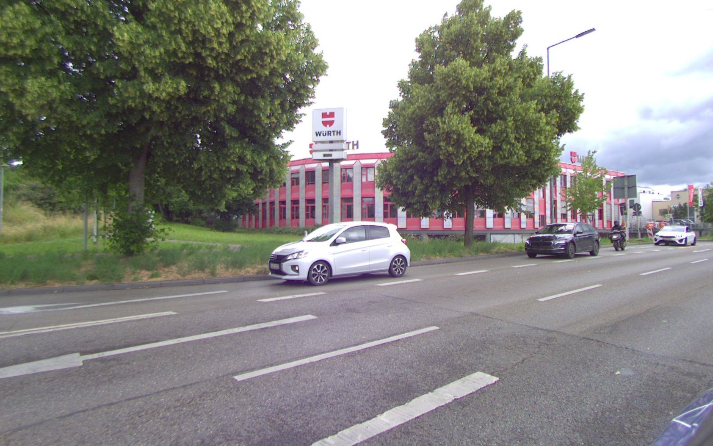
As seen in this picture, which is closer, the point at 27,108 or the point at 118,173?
the point at 27,108

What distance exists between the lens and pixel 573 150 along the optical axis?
49.0 m

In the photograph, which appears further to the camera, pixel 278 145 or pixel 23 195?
pixel 23 195

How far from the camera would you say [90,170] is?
38.3 ft

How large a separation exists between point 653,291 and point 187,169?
1148 centimetres

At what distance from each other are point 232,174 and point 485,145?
10.1 m

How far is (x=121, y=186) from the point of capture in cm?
1224

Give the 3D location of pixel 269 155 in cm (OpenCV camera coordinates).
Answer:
(-269, -200, 1293)

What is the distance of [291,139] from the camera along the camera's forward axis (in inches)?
509

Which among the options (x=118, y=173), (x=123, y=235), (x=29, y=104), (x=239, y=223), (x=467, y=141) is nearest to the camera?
(x=29, y=104)

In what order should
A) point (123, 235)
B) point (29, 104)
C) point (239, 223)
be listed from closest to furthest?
point (29, 104), point (123, 235), point (239, 223)

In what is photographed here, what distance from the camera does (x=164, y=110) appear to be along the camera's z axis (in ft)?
29.6

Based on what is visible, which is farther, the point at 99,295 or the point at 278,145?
the point at 278,145

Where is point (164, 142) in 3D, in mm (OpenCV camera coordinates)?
(-5328, -2153, 11494)

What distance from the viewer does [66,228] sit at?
25.6m

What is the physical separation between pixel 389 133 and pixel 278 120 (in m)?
11.8

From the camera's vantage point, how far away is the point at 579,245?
56.6ft

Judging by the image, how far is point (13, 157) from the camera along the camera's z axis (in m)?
10.5

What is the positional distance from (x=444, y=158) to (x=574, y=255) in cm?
637

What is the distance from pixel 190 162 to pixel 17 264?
16.1 ft

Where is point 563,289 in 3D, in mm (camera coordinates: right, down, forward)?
(4273, 1318, 8810)

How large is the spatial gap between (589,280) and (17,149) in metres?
14.7

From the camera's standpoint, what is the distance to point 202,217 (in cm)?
5916
